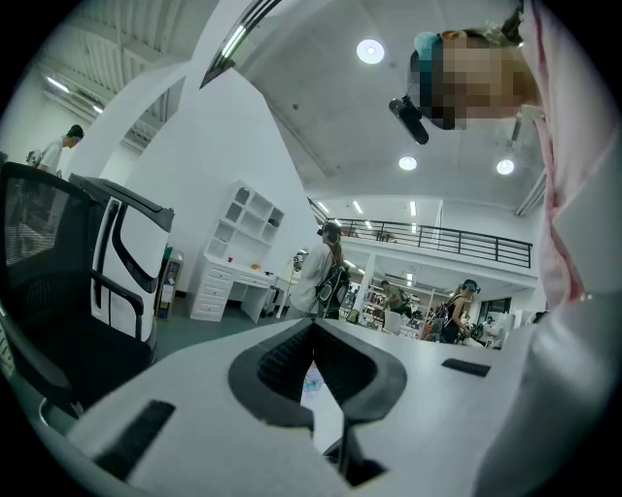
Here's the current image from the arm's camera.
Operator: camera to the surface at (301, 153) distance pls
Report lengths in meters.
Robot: About 5.585 m.
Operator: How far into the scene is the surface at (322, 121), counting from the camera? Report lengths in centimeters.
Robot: About 418.1 cm.
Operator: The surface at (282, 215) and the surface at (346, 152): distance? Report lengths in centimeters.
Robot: About 436.6 cm.
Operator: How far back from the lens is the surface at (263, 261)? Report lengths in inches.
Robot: About 100.0 in.
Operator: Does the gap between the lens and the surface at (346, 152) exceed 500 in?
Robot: No.
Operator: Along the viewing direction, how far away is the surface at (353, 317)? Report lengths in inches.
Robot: About 159.7 in.
